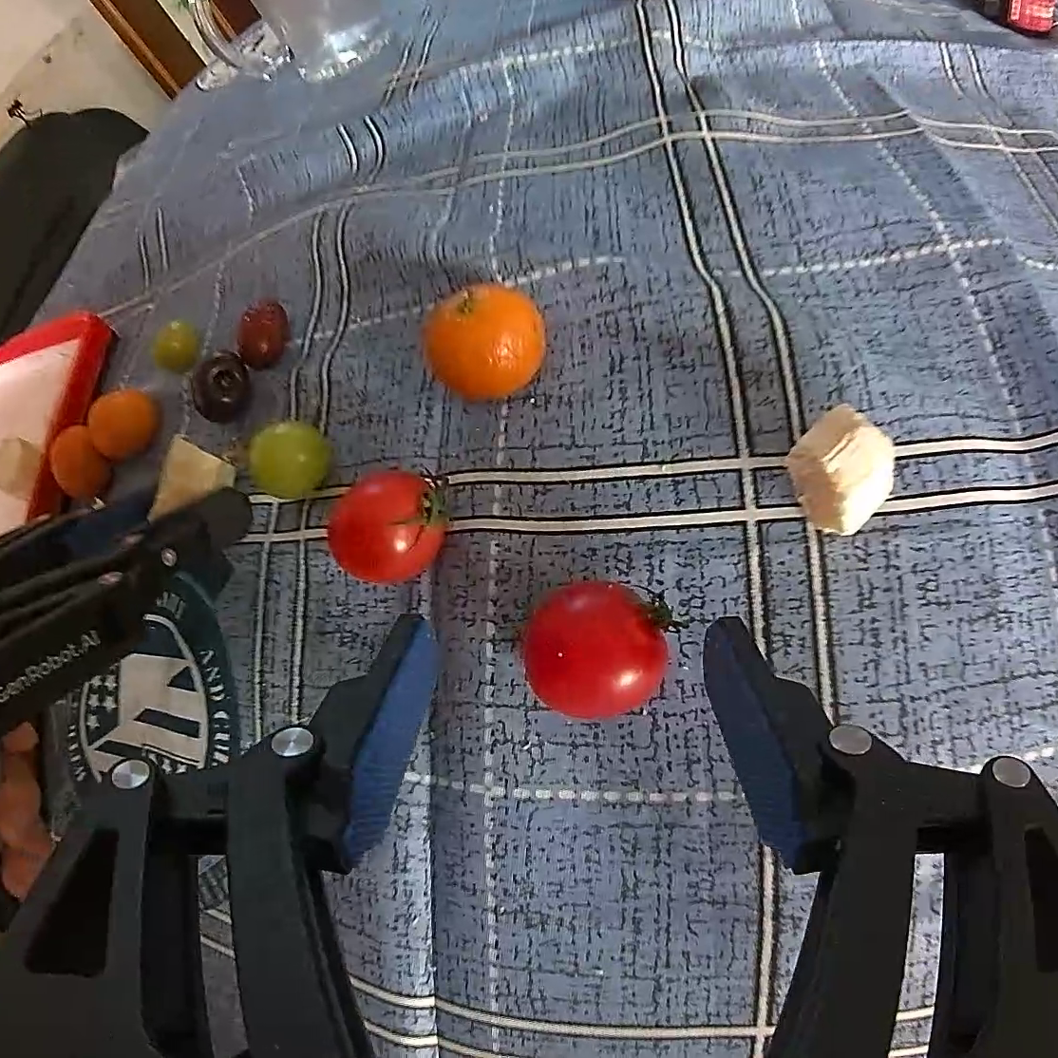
> A caption banner slides in from one edge of the photo. From which edge, top or bottom, must it come to cover the orange at pixel x=485, y=335 before the round red tomato at pixel x=386, y=533?
Top
> A crop window starts centred on the image; to bring it closer to the dark fruit at pixel x=221, y=383, should it slide right or left?
Left
> If a robot asked for the item further right, in the camera's view, chose wrongly, which did it take, the dark fruit at pixel x=221, y=383 or the orange at pixel x=485, y=335?
The dark fruit
